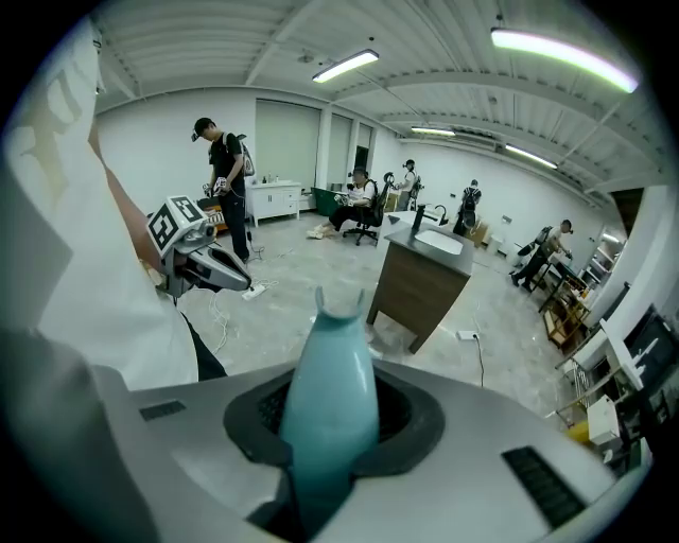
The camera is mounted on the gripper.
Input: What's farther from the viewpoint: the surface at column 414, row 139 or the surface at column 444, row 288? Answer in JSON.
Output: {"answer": "surface at column 414, row 139"}
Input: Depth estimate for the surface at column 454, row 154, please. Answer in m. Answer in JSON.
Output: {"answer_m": 3.29}
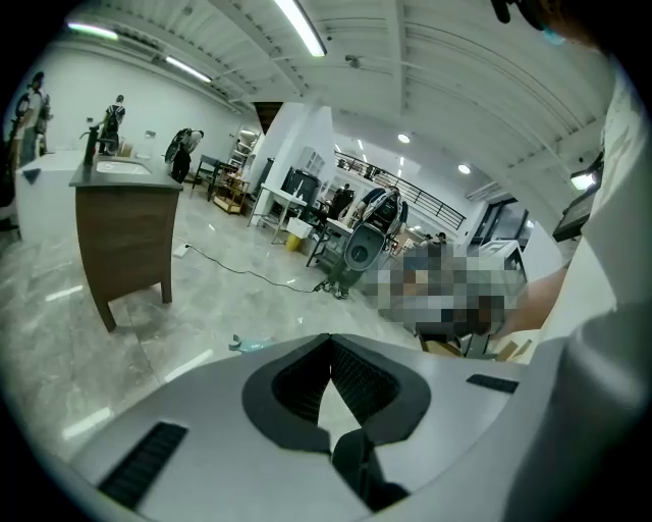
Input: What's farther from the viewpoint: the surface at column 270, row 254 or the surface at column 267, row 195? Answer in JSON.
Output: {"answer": "surface at column 267, row 195"}
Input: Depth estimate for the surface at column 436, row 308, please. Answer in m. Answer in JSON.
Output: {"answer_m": 0.15}
